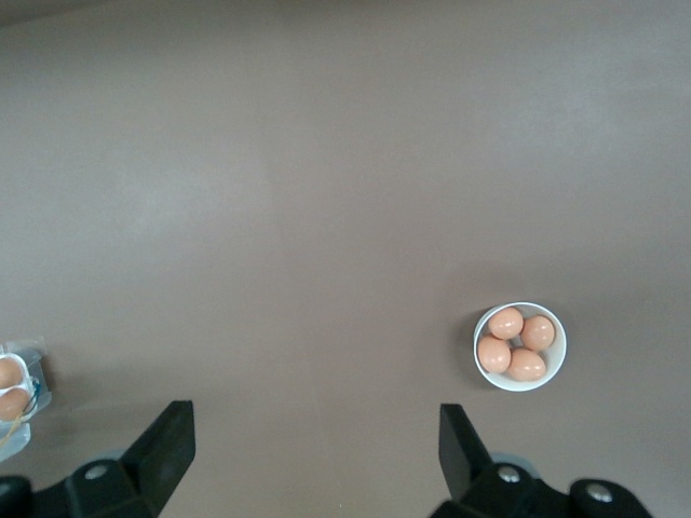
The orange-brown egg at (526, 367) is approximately 4.3 cm in width.
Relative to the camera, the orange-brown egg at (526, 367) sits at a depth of 52.4 cm.
